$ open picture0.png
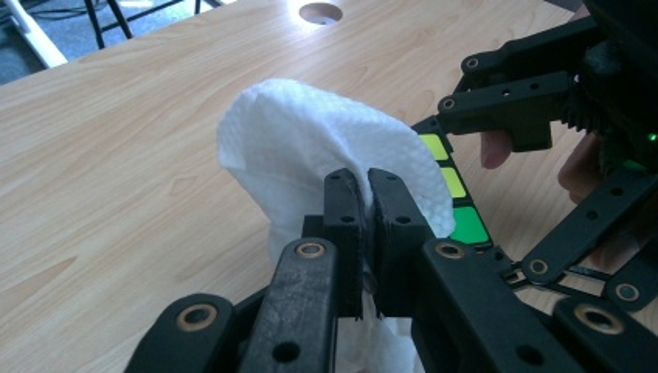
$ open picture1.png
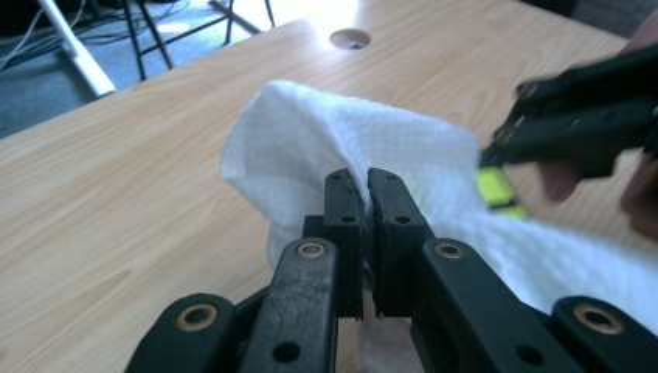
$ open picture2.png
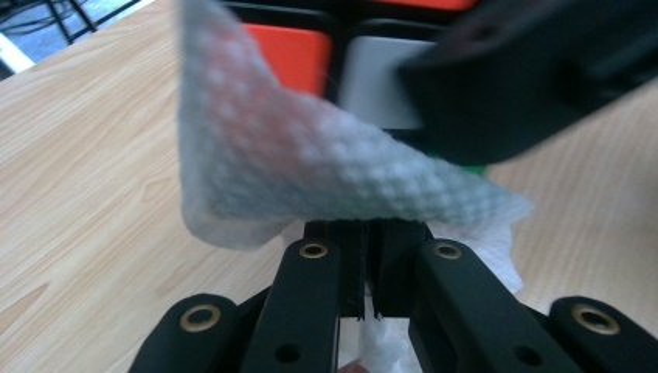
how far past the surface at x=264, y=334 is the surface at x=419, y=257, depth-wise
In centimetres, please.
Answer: About 2.2 cm.
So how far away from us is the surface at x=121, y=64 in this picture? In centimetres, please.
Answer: About 28.3 cm.
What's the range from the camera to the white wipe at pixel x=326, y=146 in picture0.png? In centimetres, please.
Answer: About 10.2 cm.
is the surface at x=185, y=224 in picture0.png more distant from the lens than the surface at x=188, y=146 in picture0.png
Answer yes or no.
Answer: No.
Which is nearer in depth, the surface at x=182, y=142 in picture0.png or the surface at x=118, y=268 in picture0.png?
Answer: The surface at x=118, y=268 in picture0.png.
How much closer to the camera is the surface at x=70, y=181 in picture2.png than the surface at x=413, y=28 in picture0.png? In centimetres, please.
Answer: 15.4 cm.
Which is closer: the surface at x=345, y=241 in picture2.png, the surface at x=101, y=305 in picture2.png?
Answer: The surface at x=345, y=241 in picture2.png.
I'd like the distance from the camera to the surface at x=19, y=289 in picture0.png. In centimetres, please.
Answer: About 18.5 cm.
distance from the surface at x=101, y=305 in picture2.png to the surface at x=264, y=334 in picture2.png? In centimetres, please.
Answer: About 16.9 cm.
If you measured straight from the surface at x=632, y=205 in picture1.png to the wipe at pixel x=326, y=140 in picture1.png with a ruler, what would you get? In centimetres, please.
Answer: About 15.0 cm.
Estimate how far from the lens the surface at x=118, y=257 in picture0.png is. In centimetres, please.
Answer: About 19.9 cm.
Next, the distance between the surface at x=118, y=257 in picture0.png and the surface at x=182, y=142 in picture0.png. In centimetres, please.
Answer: About 9.6 cm.
